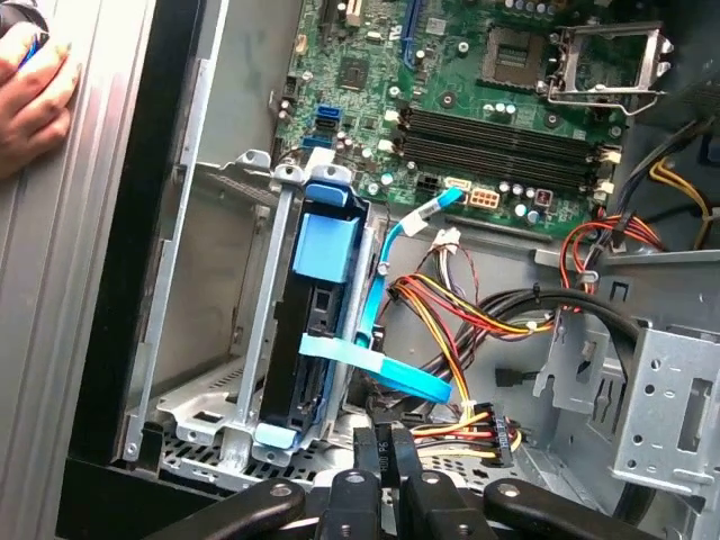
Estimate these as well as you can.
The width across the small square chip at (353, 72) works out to 2cm.
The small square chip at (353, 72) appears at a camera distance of 33cm.
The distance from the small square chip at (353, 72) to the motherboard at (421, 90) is 5cm.
